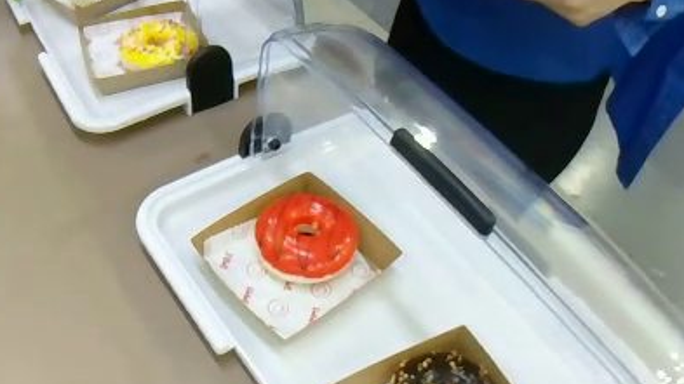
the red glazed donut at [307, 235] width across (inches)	3.5
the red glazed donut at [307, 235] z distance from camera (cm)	55.1
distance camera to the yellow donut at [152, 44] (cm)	68.1
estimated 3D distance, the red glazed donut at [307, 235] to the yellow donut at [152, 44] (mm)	341
